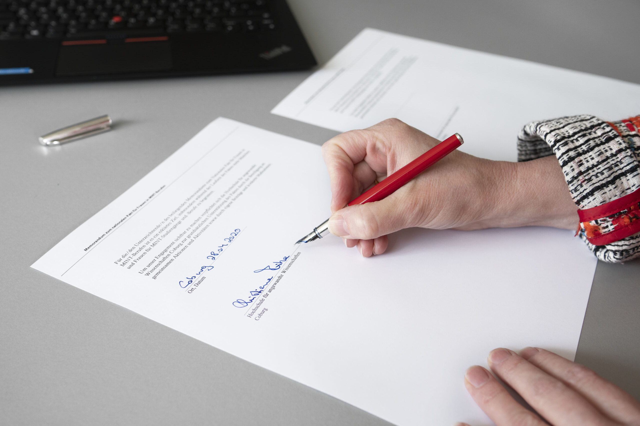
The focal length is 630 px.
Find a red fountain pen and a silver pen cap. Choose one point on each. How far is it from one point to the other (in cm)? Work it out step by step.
Red fountain pen: pixel (394, 181), depth ≈ 40.3 cm
Silver pen cap: pixel (77, 131), depth ≈ 49.6 cm
Offset in the image plane ≈ 24.2 cm
Depth offset = 49.6 - 40.3 = 9.3 cm
Distance = √(offset in the image plane² + depth offset²) = √(24.2² + 9.3²) = 25.9 cm
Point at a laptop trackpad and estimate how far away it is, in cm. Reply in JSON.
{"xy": [113, 57], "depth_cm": 54.8}
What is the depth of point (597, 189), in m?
0.398
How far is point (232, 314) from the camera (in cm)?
37.7
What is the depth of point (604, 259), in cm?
41.2
